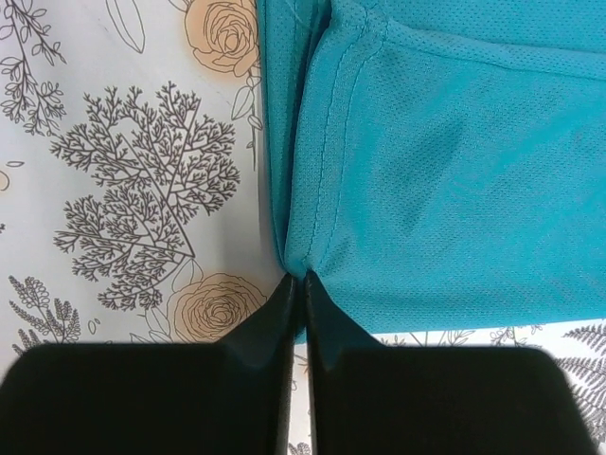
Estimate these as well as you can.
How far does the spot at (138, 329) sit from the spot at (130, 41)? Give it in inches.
Roughly 4.1 in
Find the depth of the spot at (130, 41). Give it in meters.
Roughly 0.114 m
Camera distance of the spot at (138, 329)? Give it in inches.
Roughly 5.8 in
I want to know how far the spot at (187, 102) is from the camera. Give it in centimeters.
Roughly 12.2 cm
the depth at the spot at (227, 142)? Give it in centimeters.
Roughly 12.9 cm
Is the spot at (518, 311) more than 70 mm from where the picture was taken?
Yep
